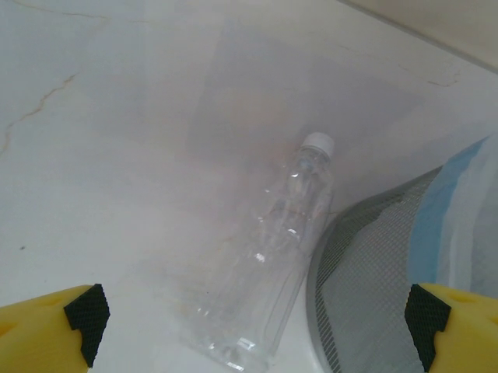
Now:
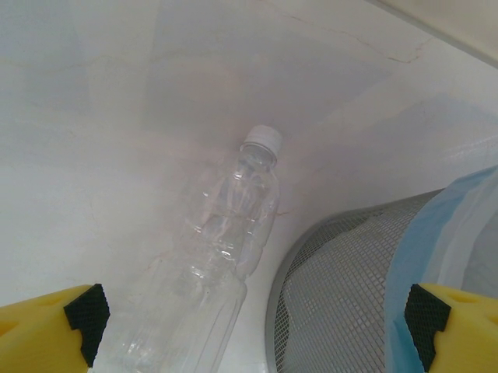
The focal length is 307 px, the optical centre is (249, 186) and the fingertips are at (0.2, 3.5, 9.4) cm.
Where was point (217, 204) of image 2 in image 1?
[279, 197]
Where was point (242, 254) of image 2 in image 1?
[303, 237]
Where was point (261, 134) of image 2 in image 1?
[316, 139]
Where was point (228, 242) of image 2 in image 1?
[290, 228]
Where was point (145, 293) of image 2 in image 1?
[216, 270]
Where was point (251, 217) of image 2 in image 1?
[310, 207]
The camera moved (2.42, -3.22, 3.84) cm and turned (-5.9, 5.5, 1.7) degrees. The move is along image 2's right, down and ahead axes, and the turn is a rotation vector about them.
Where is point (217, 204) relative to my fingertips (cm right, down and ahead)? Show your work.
Match in image 1: (279, 197)
Lens distortion: small
Without the rotation = (279, 197) rotated by (5.9, -5.5, -1.7) degrees = (249, 165)
Shift in y = 165 − 204 = -39 px
Pixels from centre = 165 − 186 = -21 px
Depth = (focal length × move down − pixels from centre × move ahead) / shift = (307 × (-3.22) − (-21) × 3.84) / (-39) = (-988.54 − (-80.64)) / (-39) = -907.9 / (-39) = 23.3 cm
Right of the camera = (x − centre x) × depth / focal length = (217 − 249) × 23.3 / 307 = -2.4 cm
Down from the camera = (y − centre y) × depth / focal length = (204 − 186) × 23.3 / 307 = 1.4 cm
From the fingertips = (right, down, depth) − fingertips = (-2.4, 1.4, 23.3) − (0.2, 3.5, 9.4) = (-2.6, -2.1, 13.9) cm
Would closing now pinch that exact spot? no
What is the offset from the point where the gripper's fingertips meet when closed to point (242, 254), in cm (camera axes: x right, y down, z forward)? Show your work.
Match in image 1: (303, 237)
Lens distortion: small
Without the rotation = (303, 237) rotated by (5.9, -5.5, -1.7) degrees = (274, 203)
Shift in y = 203 − 254 = -51 px
Pixels from centre = 203 − 186 = 17 px
Depth = (focal length × move down − pixels from centre × move ahead) / shift = (307 × (-3.22) − 17 × 3.84) / (-51) = (-988.54 − 65.28) / (-51) = -1053.82 / (-51) = 20.7 cm
Right of the camera = (x − centre x) × depth / focal length = (242 − 249) × 20.7 / 307 = -0.5 cm
Down from the camera = (y − centre y) × depth / focal length = (254 − 186) × 20.7 / 307 = 4.6 cm
From the fingertips = (right, down, depth) − fingertips = (-0.5, 4.6, 20.7) − (0.2, 3.5, 9.4) = (-0.7, 1.1, 11.3) cm
Would closing now pinch that exact spot? no
